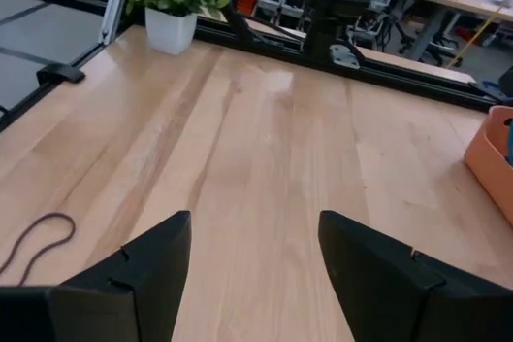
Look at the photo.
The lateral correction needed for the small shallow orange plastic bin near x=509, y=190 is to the right.
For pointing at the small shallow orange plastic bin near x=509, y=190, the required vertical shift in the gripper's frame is down.
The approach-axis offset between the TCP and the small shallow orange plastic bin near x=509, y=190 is 24.2 cm.
